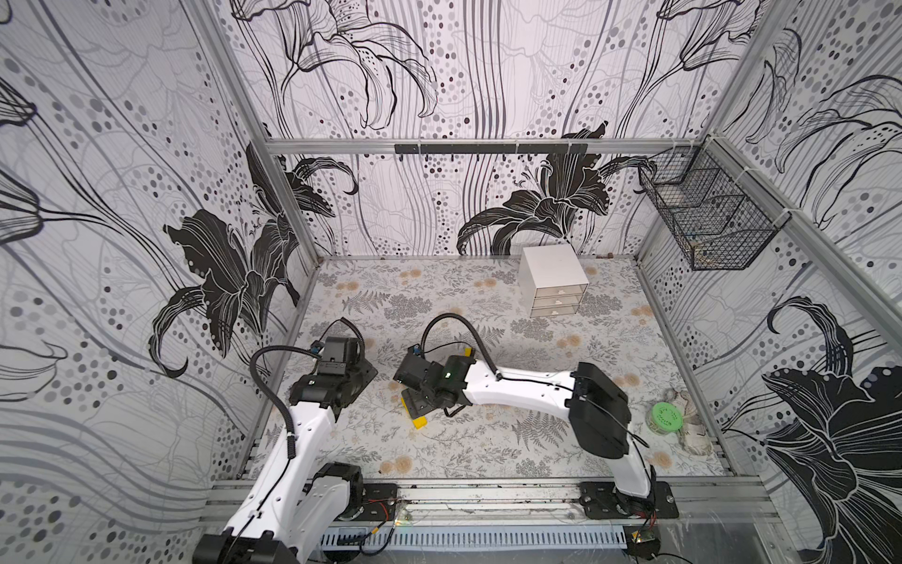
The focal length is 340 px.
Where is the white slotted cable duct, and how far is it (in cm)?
(391, 540), 71.2 cm
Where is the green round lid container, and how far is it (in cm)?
(663, 418), 82.1 cm
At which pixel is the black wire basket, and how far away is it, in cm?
(717, 208), 90.4 cm
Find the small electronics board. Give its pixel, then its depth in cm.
(643, 542), 72.3 cm
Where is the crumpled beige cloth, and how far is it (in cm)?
(695, 435), 80.8 cm
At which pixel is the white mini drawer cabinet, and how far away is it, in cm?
(553, 281), 97.8 cm
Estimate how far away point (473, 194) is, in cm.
108.7
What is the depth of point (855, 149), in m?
0.59
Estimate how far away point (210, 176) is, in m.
0.76
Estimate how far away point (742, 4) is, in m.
0.72
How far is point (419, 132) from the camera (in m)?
0.93
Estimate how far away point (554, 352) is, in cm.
99.8
